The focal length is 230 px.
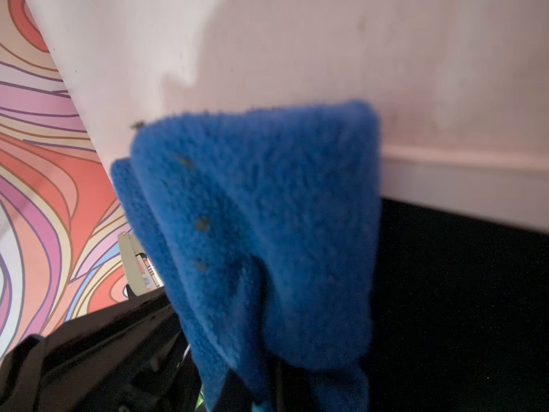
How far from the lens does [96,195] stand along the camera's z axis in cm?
46.6

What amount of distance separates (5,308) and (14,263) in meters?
0.08

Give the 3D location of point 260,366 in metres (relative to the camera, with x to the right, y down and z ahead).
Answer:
(-0.004, 0.047, 0.072)

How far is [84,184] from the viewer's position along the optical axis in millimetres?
450

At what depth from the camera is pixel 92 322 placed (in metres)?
0.12

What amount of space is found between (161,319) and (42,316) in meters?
0.55

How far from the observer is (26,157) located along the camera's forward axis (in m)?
0.39

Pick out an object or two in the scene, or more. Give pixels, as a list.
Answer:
- cloth (267, 221)
- dark screen (488, 302)

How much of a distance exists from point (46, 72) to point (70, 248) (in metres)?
0.30

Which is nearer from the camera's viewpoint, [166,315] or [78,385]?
[78,385]

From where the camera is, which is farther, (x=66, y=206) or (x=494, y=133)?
(x=66, y=206)

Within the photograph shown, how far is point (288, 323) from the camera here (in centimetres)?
7.0

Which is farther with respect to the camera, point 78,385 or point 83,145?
point 83,145

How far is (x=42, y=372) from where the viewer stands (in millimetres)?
101

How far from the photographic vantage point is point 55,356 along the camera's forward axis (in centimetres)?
10.9

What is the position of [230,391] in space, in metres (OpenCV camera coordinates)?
(-0.012, 0.046, 0.062)

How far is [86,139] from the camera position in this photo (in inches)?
17.15

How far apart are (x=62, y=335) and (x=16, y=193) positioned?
44.1 centimetres
